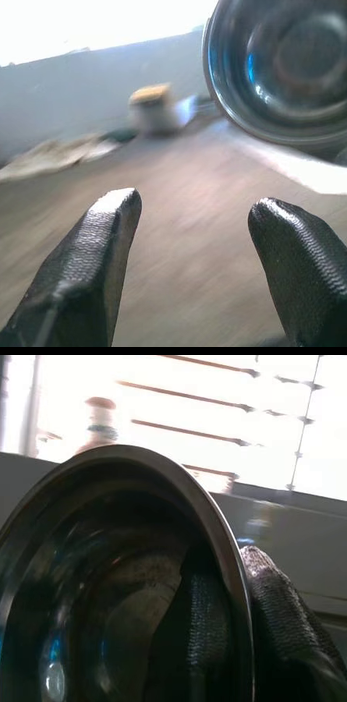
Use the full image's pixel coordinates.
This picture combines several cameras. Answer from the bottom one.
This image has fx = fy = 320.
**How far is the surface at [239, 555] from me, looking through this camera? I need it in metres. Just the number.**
0.071

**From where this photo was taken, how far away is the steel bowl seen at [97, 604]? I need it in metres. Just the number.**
0.153

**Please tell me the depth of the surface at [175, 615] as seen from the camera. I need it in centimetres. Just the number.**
6.4

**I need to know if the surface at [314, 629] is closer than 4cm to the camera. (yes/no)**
No

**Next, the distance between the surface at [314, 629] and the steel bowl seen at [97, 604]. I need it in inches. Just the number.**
4.5

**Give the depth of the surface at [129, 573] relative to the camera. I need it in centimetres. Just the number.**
14.8

